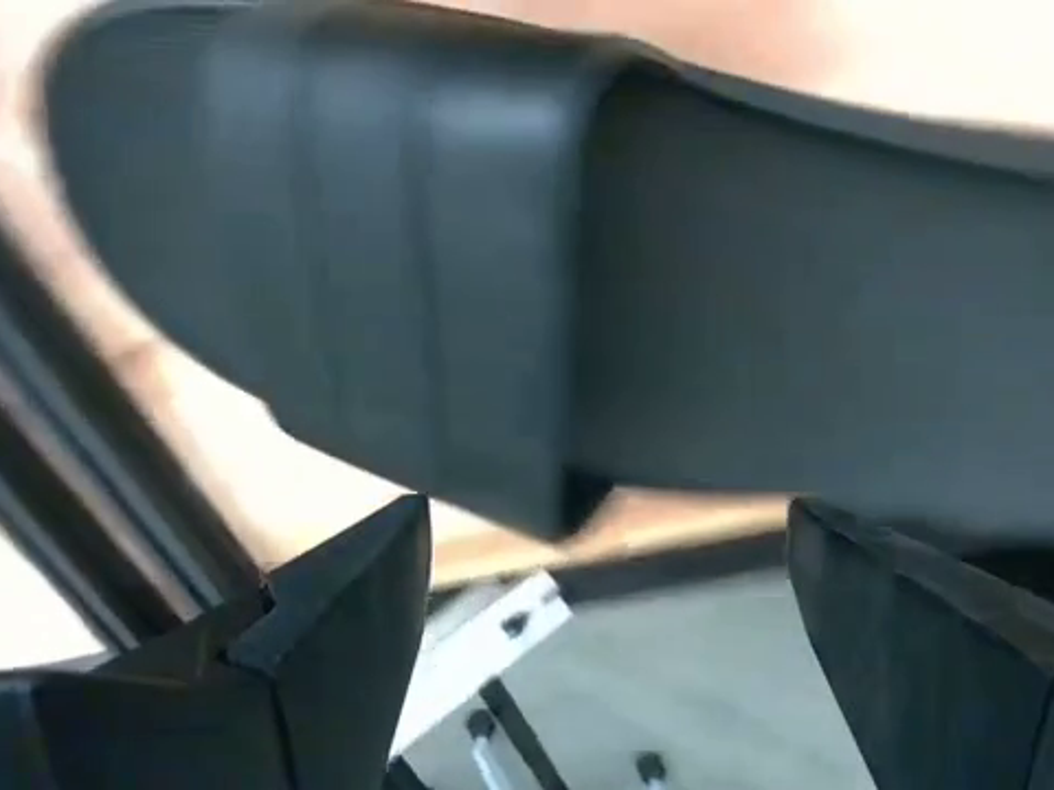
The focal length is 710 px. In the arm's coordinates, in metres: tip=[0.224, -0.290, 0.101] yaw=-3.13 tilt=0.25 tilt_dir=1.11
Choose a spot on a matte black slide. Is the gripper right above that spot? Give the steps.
Matte black slide: pixel (776, 321)
Spot straight below the gripper: (626, 294)
Gap right in the picture ≈ 0.038 m
Gap up in the picture ≈ -0.005 m
Picture right, in the arm's axes = (cos(yaw), sin(yaw)) = (cos(-3.13), sin(-3.13)) = (-1.000, -0.012)
Picture up, in the arm's axes = (-sin(yaw), cos(yaw)) = (0.012, -1.000)
Move = gap right · picture right + gap up · picture up = 0.038 · (-1.000, -0.012) + (-0.005) · (0.012, -1.000) = (-0.038, 0.005) m
Target = tip + move = (0.224, -0.290) + (-0.038, 0.005) = (0.186, -0.285) m
Length of the move = √((-0.038)² + 0.005²) = 0.038 m
Lined up (within 0.02 m)? 0.038 ≥ 0.02, so no
